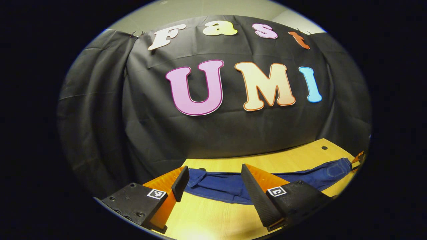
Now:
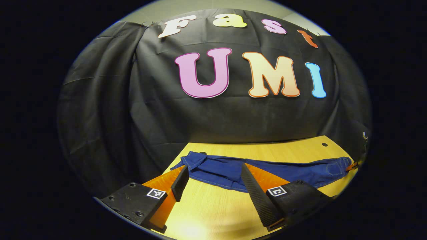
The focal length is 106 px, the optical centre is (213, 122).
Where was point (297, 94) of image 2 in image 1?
[293, 102]
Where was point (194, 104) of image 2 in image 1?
[189, 122]
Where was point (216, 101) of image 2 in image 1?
[211, 118]
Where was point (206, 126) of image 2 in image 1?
[203, 142]
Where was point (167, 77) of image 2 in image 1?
[159, 94]
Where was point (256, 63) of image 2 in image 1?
[249, 74]
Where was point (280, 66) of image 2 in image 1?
[274, 74]
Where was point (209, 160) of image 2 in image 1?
[209, 177]
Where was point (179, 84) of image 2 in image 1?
[172, 102]
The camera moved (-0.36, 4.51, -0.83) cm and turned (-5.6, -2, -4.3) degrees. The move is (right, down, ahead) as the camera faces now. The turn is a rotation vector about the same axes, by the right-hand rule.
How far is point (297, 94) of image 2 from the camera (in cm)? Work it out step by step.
Match in image 1: (293, 102)
Lens distortion: too large to triangulate
Estimated depth ≈ 45.5 cm
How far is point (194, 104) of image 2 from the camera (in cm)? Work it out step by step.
Match in image 1: (189, 122)
Lens distortion: small
With the camera's turn undone = (189, 122) rotated by (5.6, 2, 4.3) degrees = (193, 110)
Shift in y = 110 - 104 = 6 px, too small to triangulate
Estimated depth ≈ 58.5 cm
